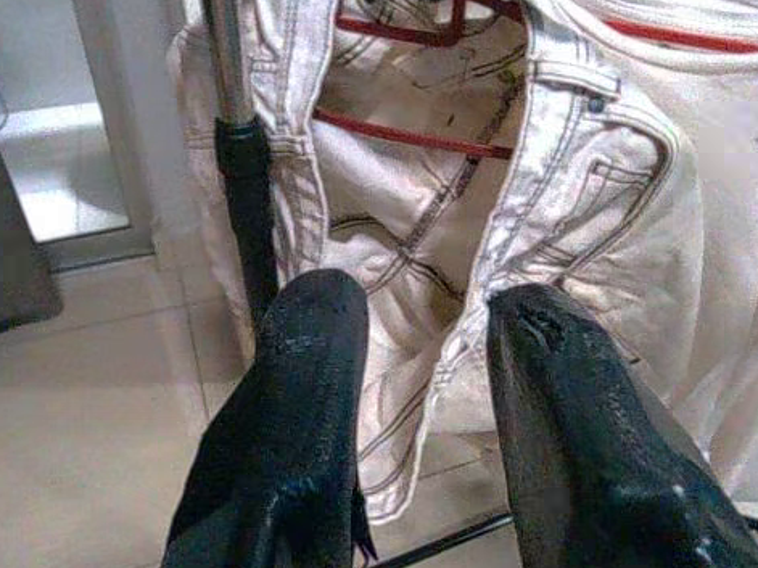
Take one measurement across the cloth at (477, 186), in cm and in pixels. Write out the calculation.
Real span ≈ 23.8 cm
Edge pixels: (279, 260), (662, 118)
Span in pixels = √((662 − 279)² + (260 − 118)²) = 408 px
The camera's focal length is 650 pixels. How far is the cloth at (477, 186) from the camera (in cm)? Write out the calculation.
Distance from the camera = focal length × real span / span in pixels = 650 × 23.8 / 408 = 37.9 cm
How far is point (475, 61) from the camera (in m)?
0.389
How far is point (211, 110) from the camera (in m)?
0.389
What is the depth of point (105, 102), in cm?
118.0
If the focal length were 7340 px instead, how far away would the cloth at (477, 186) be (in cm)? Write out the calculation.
Distance from the camera = focal length × real span / span in pixels = 7340 × 23.8 / 408 = 428.2 cm
